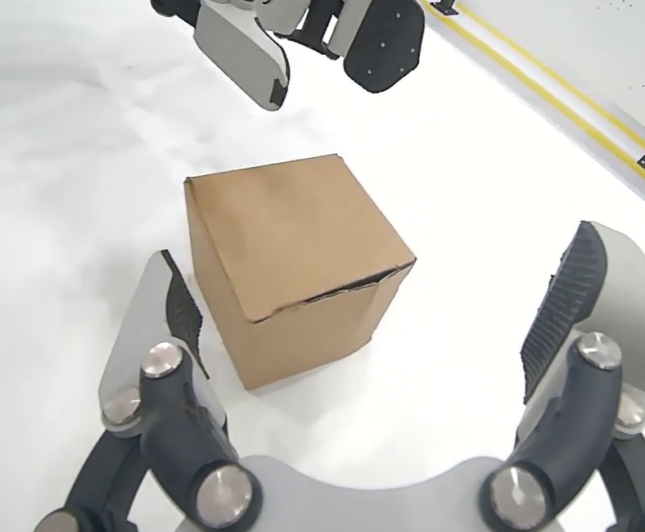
- Is the surface at x=259, y=269 in excess of 10 inches from the lens?
- no
- Is the surface at x=131, y=56 nearer to the point the photo was taken from than the surface at x=448, y=303?
- no
- distance camera the surface at x=442, y=255
(Unit: inches) Tell me briefly.
- Close to 12.1 inches.
